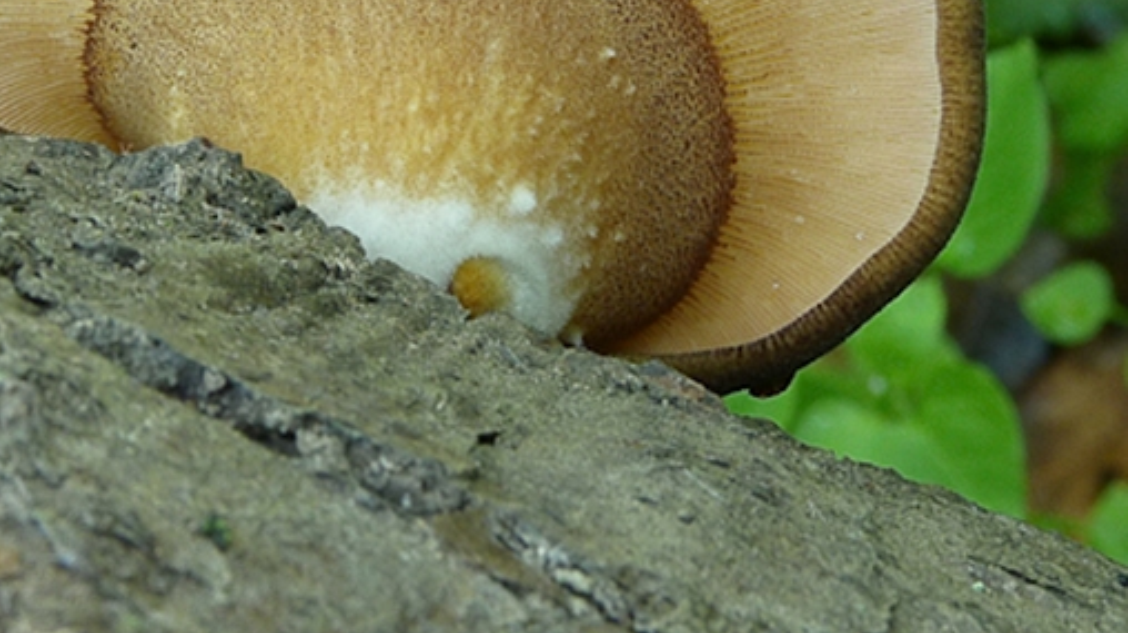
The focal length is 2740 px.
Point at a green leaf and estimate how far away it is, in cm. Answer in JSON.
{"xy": [1004, 167], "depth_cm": 24.0}
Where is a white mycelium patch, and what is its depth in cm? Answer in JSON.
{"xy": [462, 240], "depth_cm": 17.8}
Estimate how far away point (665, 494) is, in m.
0.16
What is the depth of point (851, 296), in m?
0.19
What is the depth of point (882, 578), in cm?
15.7
